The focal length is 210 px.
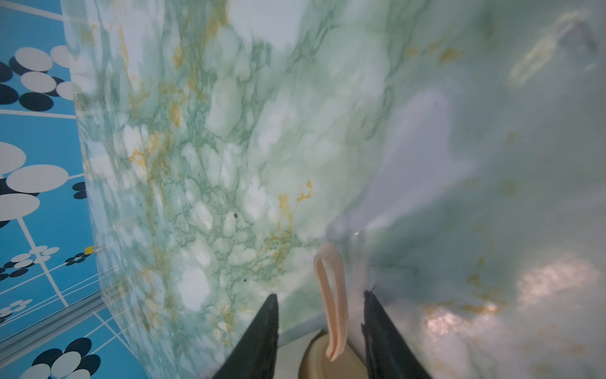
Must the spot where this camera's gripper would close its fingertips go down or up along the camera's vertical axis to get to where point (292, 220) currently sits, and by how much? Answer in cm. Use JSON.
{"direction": "up", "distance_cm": 3.3}

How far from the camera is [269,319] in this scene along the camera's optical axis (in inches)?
3.18

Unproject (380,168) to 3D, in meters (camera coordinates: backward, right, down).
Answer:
(-0.084, 0.026, -0.006)

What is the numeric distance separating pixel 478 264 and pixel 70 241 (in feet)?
2.087

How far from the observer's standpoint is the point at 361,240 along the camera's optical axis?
0.096m

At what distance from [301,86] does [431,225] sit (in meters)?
0.075

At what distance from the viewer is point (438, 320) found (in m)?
0.087

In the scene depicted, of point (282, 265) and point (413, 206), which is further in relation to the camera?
point (282, 265)

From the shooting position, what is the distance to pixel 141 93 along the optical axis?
163mm

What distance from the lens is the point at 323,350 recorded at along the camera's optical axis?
0.099m

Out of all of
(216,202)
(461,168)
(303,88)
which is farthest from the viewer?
(216,202)

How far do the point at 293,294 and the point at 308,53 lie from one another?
12.1 centimetres

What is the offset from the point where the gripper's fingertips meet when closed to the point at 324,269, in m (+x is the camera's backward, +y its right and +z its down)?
(-0.013, 0.005, -0.010)

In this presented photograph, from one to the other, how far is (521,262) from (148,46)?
22.4 centimetres

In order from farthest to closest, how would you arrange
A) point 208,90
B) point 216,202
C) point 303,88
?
point 216,202 → point 208,90 → point 303,88

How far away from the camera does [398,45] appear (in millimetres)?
71

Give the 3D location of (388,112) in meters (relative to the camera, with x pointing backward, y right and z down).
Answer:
(-0.077, 0.027, -0.025)

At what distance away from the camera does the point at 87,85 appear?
8.42 inches

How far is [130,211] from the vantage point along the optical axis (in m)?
0.242

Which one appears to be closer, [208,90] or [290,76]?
[290,76]

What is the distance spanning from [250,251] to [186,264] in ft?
0.337

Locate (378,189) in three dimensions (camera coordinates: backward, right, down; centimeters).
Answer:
(-8.6, 2.6, 0.2)

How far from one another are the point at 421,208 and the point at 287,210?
2.57 inches

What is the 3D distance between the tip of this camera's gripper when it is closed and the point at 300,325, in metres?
0.052

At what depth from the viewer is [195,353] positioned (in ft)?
0.811

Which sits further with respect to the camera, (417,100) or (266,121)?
(266,121)

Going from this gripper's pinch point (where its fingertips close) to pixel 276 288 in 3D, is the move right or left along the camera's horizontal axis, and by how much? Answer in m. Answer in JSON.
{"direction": "left", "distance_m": 0.026}
